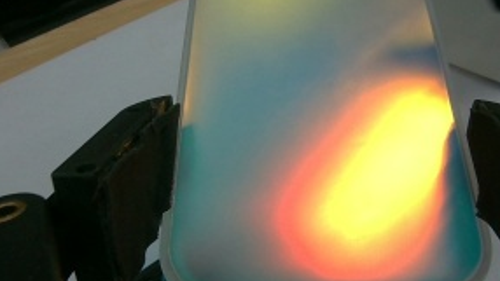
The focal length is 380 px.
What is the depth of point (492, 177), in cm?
8.1
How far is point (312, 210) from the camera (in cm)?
8.1
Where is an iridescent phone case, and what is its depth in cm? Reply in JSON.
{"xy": [322, 212], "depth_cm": 8.1}
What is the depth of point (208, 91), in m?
0.090
